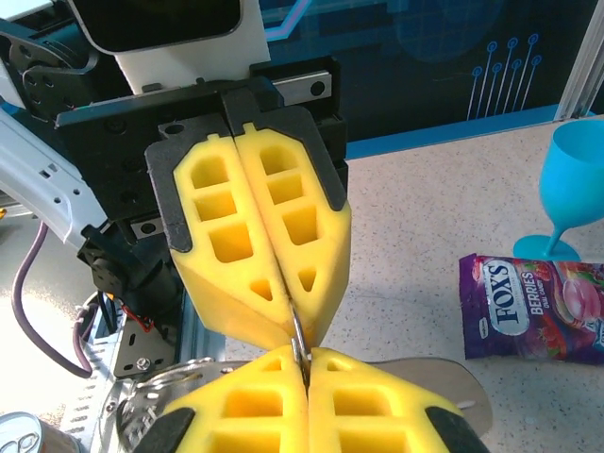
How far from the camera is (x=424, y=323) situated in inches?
16.37

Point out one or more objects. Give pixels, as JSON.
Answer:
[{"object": "wire", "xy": [299, 342]}]

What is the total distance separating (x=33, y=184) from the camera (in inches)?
13.26

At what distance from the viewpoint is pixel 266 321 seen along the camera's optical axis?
0.292ft

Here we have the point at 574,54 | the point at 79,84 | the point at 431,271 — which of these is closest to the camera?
the point at 79,84

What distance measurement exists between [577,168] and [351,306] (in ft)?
0.874

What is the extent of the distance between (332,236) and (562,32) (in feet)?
2.564

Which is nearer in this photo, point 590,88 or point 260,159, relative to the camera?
point 260,159

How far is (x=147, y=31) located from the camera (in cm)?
10.6

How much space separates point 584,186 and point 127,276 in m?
0.450

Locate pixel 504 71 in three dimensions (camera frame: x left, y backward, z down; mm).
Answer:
(-370, -673, -293)

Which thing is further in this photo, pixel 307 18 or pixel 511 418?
pixel 307 18

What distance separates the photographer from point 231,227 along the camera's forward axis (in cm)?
9.9

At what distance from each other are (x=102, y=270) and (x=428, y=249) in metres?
0.389

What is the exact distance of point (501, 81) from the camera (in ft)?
2.249

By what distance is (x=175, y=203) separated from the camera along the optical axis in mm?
102

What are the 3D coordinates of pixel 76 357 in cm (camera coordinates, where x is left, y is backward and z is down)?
(27.2, -43.9, 15.2)

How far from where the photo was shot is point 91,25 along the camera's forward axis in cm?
10.1
